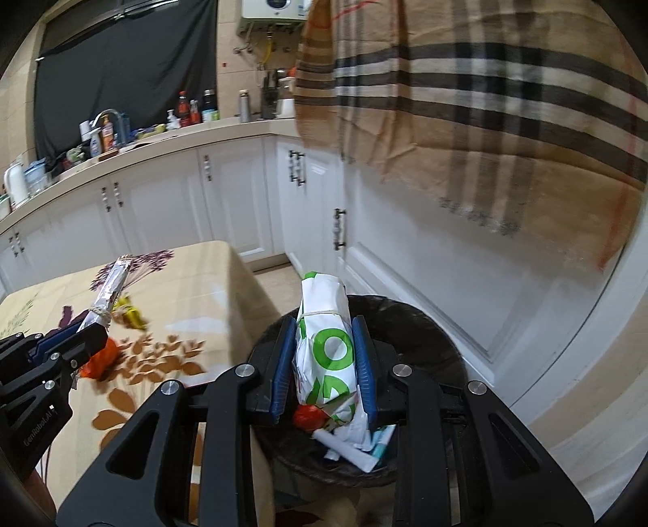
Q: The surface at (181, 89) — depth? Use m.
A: It's roughly 1.081 meters from the lens.
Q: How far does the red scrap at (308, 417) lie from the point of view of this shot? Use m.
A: It's 0.281 meters away.
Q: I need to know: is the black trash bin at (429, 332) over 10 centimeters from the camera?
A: Yes.
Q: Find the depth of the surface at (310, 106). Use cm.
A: 45.4 centimeters.
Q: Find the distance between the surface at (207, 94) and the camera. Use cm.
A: Around 117.8 centimeters.
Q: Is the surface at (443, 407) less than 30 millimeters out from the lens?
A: No.
